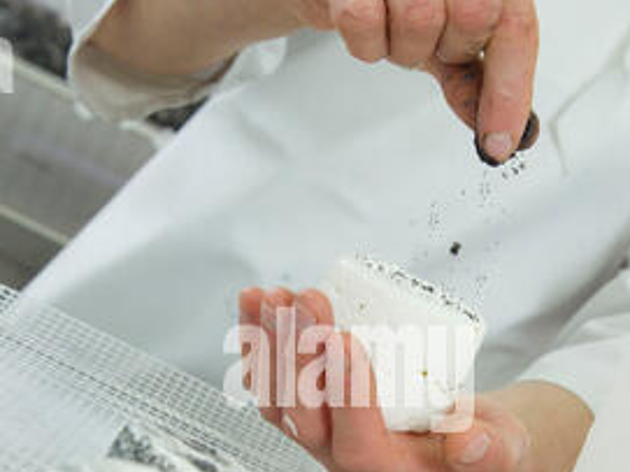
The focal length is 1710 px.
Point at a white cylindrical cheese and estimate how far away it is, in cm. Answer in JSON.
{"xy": [407, 340], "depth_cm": 66.7}
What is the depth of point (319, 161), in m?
0.876
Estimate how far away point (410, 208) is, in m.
0.878
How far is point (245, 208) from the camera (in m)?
0.877
